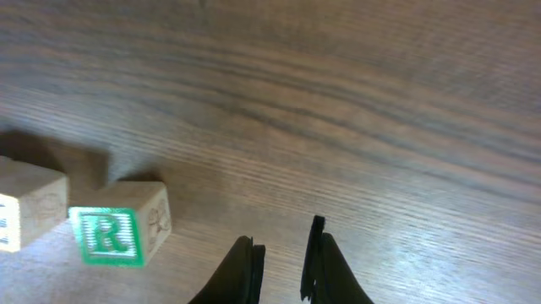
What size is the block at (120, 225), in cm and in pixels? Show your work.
Physical span ≈ 4.1 cm
Endpoints: (120, 181), (120, 265)
Span in pixels = 265 - 181 = 84 px
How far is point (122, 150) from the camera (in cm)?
13.9
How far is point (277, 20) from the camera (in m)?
0.12
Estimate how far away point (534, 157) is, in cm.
12.5
